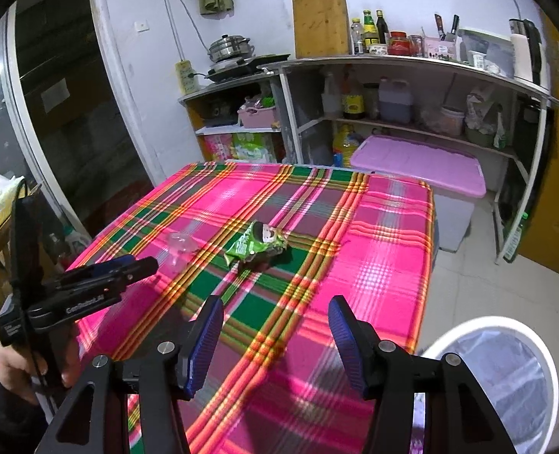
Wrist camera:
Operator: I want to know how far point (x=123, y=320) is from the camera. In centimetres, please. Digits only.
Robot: 23.5
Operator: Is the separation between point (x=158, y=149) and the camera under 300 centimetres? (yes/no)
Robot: Yes.
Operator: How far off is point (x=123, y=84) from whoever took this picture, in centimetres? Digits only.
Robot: 91.6
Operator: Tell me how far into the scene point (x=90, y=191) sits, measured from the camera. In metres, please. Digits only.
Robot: 2.129
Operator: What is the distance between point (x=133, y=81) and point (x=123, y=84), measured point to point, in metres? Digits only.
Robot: 0.065
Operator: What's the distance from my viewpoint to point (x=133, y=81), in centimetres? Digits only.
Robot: 94.7
